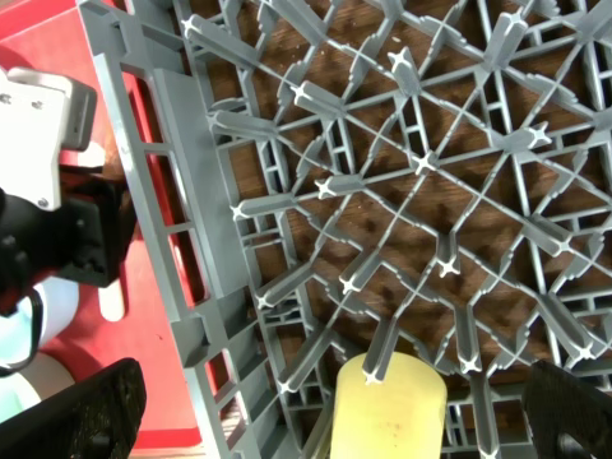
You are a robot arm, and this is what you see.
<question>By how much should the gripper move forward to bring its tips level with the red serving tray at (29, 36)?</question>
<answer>Around 32.4 centimeters</answer>
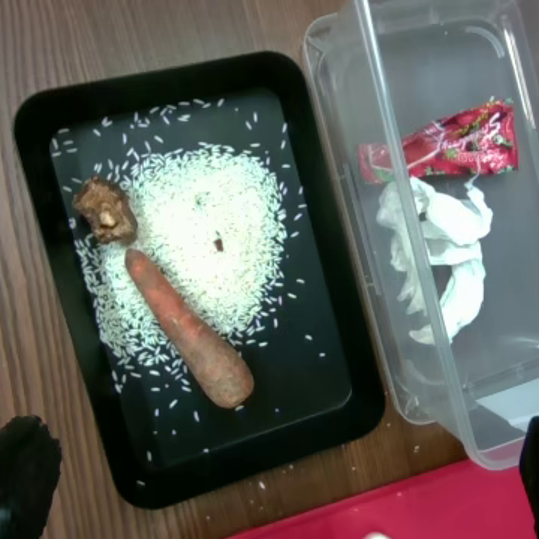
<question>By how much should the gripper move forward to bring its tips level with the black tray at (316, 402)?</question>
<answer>Around 21.9 centimeters</answer>
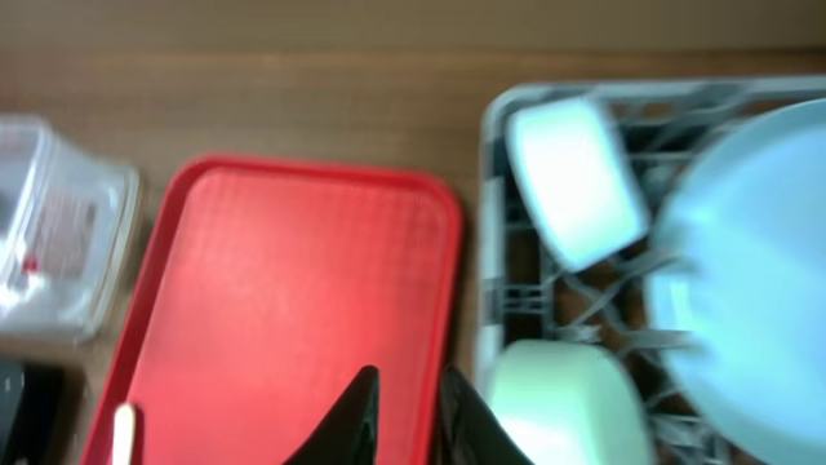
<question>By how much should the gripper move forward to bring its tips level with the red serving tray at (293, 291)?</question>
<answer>Around 25.7 centimeters</answer>
